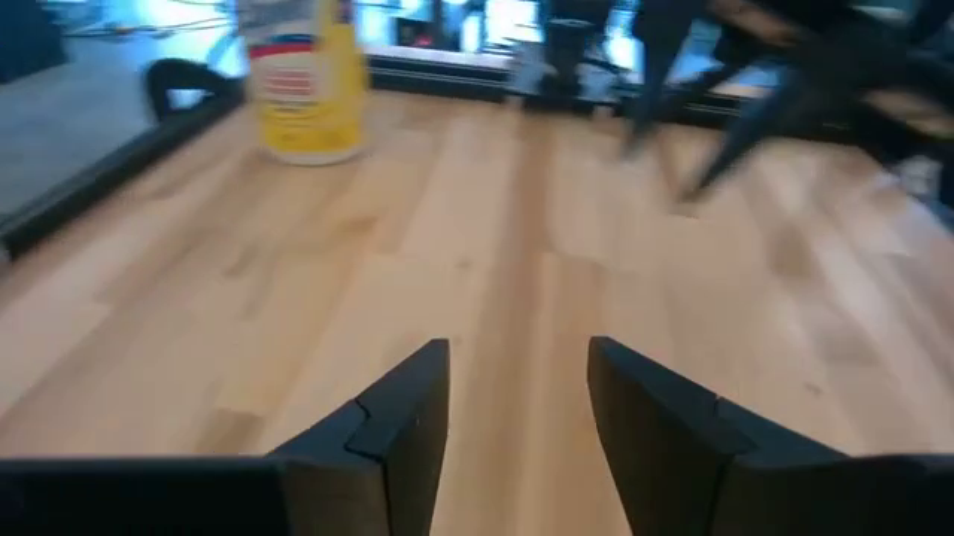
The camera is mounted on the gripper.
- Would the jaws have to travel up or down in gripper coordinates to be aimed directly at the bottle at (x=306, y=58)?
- Move the gripper up.
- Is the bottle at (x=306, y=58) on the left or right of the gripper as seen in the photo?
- I'd say left.
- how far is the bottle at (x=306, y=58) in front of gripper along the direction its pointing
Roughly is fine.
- 33 cm ahead.
